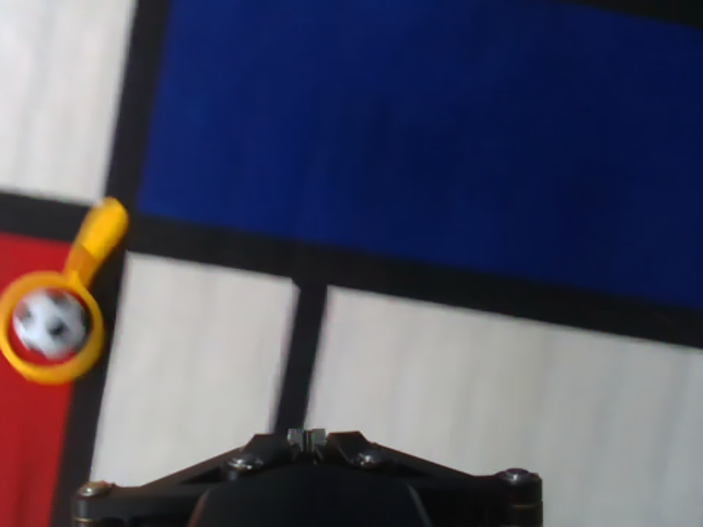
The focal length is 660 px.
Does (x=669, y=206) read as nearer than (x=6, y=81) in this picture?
No

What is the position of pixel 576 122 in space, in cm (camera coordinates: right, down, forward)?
(13.0, -8.2, 39.2)

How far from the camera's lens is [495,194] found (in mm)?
392

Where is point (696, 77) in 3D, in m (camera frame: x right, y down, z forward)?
(0.199, -0.108, 0.395)

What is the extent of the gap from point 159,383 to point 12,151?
0.159 m

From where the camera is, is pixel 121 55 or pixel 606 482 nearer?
pixel 121 55

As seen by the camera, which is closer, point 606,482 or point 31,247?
point 31,247

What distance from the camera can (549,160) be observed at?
1.288ft

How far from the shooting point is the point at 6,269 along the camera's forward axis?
378 mm

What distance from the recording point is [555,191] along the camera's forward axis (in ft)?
1.292

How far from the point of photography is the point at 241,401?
391 millimetres

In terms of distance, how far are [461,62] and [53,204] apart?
25.0cm

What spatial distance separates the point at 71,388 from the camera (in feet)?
1.260

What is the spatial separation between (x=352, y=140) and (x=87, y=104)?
154mm

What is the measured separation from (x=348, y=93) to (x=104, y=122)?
142 mm

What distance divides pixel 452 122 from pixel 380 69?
0.052 m

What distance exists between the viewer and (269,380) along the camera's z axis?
0.391 meters

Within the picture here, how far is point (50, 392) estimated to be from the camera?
38.4cm

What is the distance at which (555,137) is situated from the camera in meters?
0.392

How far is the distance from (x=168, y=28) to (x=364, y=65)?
0.115m

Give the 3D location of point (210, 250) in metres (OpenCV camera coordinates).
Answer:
(-0.083, -0.008, 0.384)
